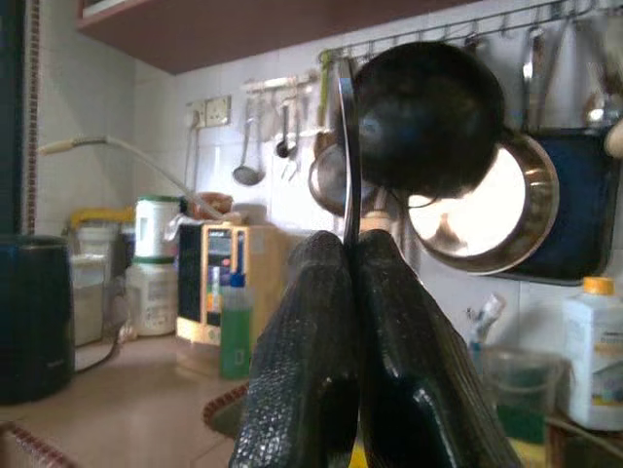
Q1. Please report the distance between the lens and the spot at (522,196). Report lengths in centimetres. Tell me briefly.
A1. 64.0 centimetres or so.

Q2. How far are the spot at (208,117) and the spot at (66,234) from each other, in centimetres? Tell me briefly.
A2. 50.9 centimetres or so.

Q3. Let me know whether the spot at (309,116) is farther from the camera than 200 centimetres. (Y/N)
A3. N.

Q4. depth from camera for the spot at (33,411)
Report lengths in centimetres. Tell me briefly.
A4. About 59.6 centimetres from the camera.

